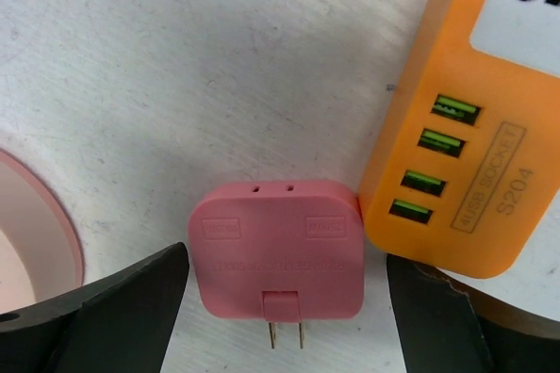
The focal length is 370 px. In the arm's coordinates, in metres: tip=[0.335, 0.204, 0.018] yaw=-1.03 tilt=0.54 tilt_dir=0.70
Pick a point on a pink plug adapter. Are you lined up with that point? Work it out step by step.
Pink plug adapter: pixel (277, 247)
Spot straight below the gripper: (286, 253)
Gap right in the picture ≈ -0.002 m
Gap up in the picture ≈ 0.009 m
Picture right, in the arm's axes = (cos(yaw), sin(yaw)) = (cos(-1.03), sin(-1.03)) = (0.515, -0.857)
Picture up, in the arm's axes = (-sin(yaw), cos(yaw)) = (0.857, 0.515)
Move = gap right · picture right + gap up · picture up = -0.002 · (0.515, -0.857) + 0.009 · (0.857, 0.515) = (0.007, 0.006) m
Goal = tip + move = (0.335, 0.204) + (0.007, 0.006) = (0.342, 0.210) m
Length of the move = √(0.007² + 0.006²) = 0.009 m
Lined up (within 0.02 m)? 0.009 < 0.02, so yes
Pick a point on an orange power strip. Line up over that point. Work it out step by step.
Orange power strip: pixel (483, 138)
Spot straight below the gripper: (286, 253)
Gap right in the picture ≈ 0.058 m
Gap up in the picture ≈ 0.052 m
Picture right, in the arm's axes = (cos(yaw), sin(yaw)) = (cos(-1.03), sin(-1.03)) = (0.515, -0.857)
Picture up, in the arm's axes = (-sin(yaw), cos(yaw)) = (0.857, 0.515)
Move = gap right · picture right + gap up · picture up = 0.058 · (0.515, -0.857) + 0.052 · (0.857, 0.515) = (0.074, -0.023) m
Goal = tip + move = (0.335, 0.204) + (0.074, -0.023) = (0.409, 0.181) m
Length of the move = √(0.074² + (-0.023)²) = 0.077 m
Already lined up (within 0.02 m)? 0.077 ≥ 0.02, so no
